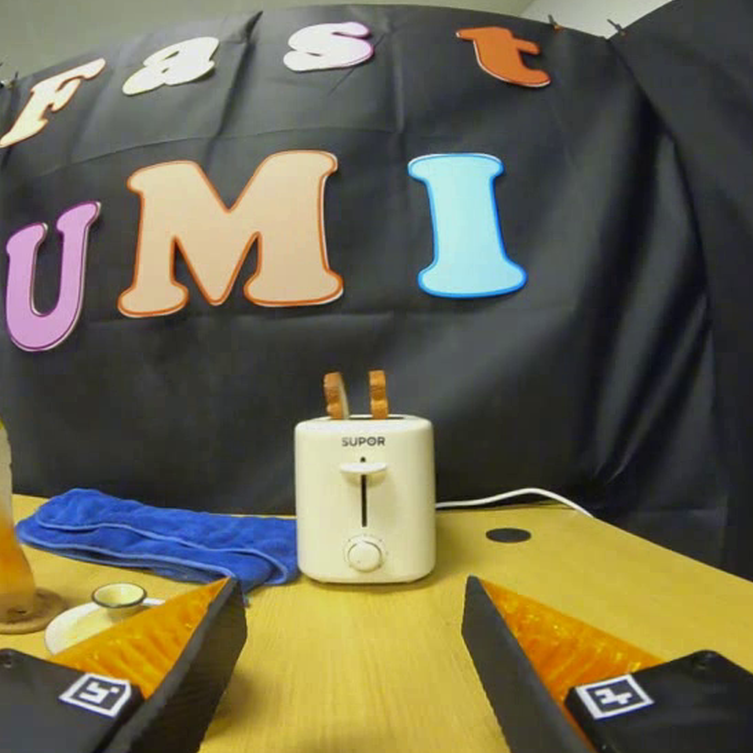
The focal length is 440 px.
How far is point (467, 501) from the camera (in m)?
0.689
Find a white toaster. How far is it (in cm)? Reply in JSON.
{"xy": [366, 459], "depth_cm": 39.0}
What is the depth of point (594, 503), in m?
0.675
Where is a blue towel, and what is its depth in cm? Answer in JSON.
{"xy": [182, 545], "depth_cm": 41.8}
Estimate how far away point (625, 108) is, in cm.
65.3
